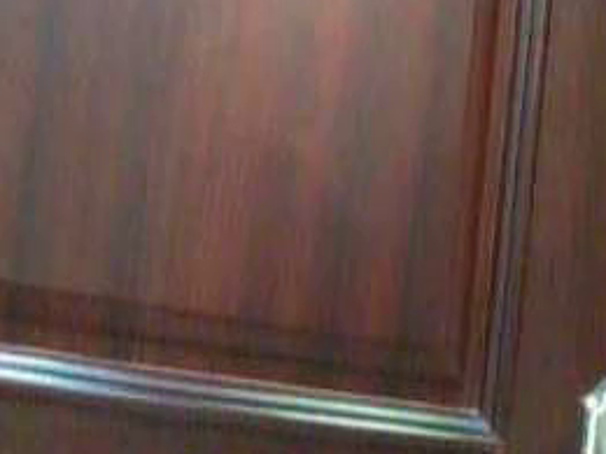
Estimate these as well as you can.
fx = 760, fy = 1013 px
Q: Could you estimate how far point (89, 294) is from the camera in meters?
A: 0.442
Q: Please determine how far apart point (322, 31) and point (362, 143) are. Report lengths in meters.
A: 0.056
Q: Report the depth value at point (362, 143). Report lengths in meters.
A: 0.456
Q: Can you tell how far point (24, 378) is from the camera in meters?
A: 0.438
Q: What's the z-distance of point (19, 194) from the camera in meters?
A: 0.439
Q: What's the as-the-crow-flies distance from point (24, 378) to point (250, 140) in meters?
A: 0.165
